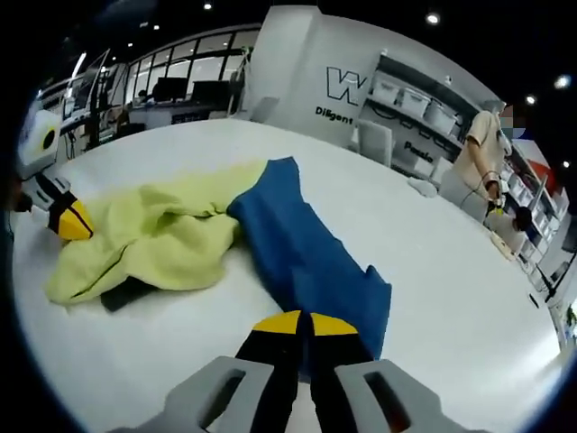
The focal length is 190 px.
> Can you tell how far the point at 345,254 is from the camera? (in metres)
0.214
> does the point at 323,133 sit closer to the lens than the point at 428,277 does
no
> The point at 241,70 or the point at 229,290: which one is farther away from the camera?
point at 241,70
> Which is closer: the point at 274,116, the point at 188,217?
point at 188,217
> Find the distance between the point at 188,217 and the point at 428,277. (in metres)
0.318
